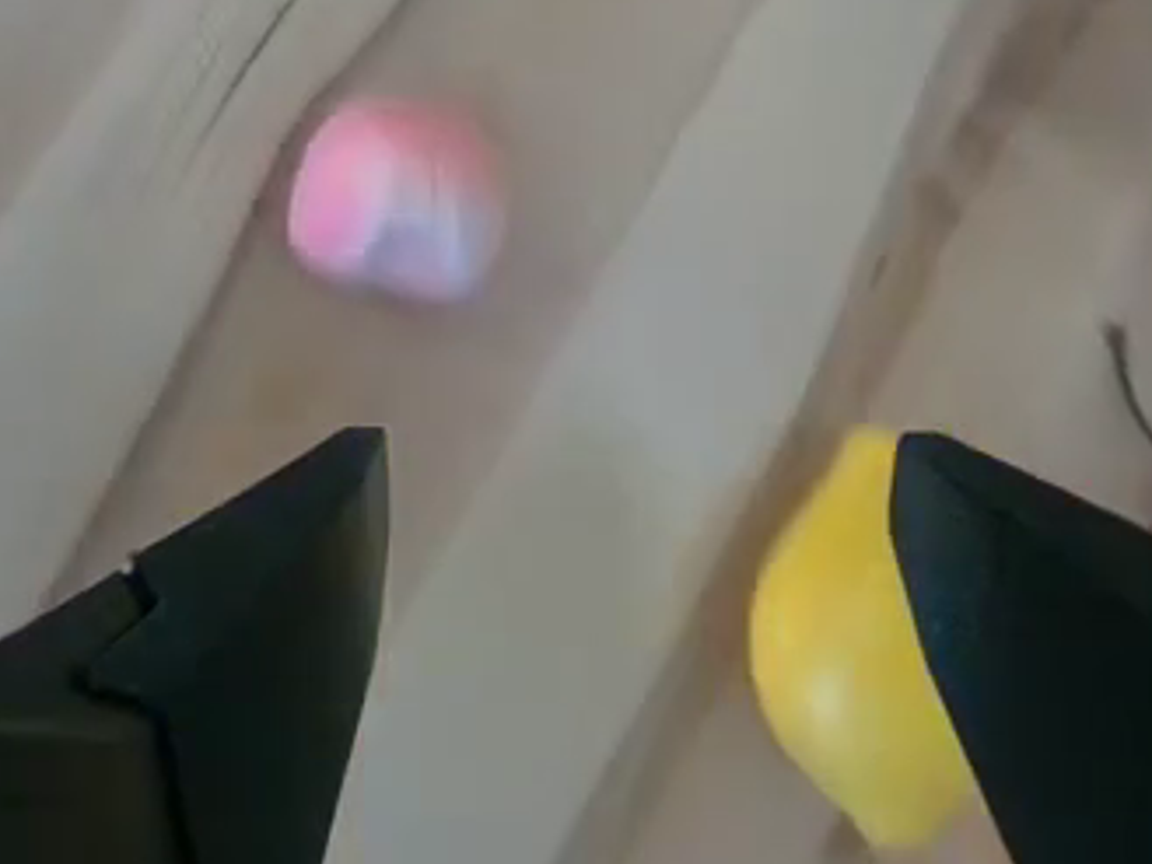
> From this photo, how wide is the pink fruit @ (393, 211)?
approx. 3.1 cm
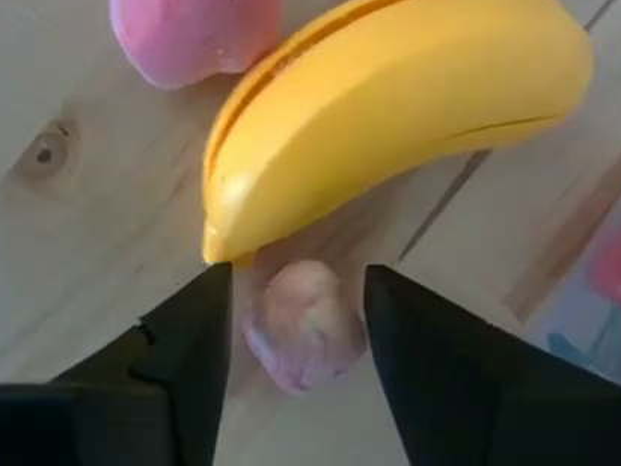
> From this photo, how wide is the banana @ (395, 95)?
approx. 3.3 cm
